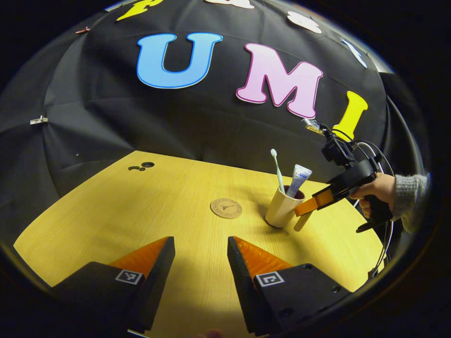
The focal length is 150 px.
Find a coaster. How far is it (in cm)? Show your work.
Location: (226, 208)
Opposite edges: (210, 205), (241, 211)
Apparent size = √((241 − 210)² + (211 − 205)²) = 32 px
True size ≈ 8.8 cm
Distance from the camera = focal length × true size ÷ apparent size = 150 × 8.8 ÷ 32 = 41.2 cm
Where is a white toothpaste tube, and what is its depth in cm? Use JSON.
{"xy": [301, 174], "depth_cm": 29.1}
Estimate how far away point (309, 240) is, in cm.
29.4
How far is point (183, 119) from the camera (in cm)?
56.1
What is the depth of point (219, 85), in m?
0.45
